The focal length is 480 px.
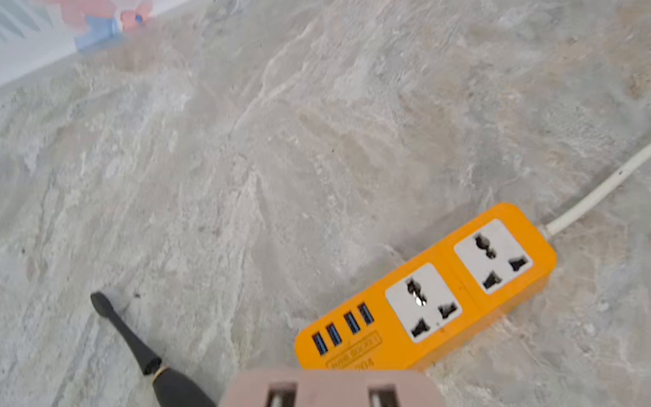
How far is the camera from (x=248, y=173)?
0.39 meters

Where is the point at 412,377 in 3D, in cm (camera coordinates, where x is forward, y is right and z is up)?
(9.1, 1.6, -3.0)

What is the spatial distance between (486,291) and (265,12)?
330 mm

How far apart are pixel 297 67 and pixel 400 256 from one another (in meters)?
0.19

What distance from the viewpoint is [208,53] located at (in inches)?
18.07

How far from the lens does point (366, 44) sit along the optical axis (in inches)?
16.69

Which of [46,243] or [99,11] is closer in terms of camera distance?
[46,243]

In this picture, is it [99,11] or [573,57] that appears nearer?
[573,57]

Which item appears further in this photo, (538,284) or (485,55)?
(485,55)

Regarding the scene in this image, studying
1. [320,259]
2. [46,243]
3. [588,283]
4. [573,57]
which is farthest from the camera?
[46,243]

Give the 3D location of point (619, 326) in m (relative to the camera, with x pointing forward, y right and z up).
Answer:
(0.286, 0.173, -0.067)

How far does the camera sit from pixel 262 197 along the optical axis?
1.231ft

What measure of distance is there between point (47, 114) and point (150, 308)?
238mm

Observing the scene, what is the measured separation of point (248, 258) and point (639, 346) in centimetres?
25.2

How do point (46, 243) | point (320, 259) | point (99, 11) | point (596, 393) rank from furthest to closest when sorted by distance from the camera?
point (99, 11) → point (46, 243) → point (320, 259) → point (596, 393)

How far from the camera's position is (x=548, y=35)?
0.39m

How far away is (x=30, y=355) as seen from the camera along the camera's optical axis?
357 millimetres

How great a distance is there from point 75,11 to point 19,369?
0.33 m

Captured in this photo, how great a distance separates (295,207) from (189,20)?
0.798 ft

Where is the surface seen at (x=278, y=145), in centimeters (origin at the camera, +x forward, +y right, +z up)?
(39.5, -3.9, 4.5)

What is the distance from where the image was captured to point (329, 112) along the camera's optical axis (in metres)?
0.40

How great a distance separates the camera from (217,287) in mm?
351

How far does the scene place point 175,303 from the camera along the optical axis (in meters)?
0.35
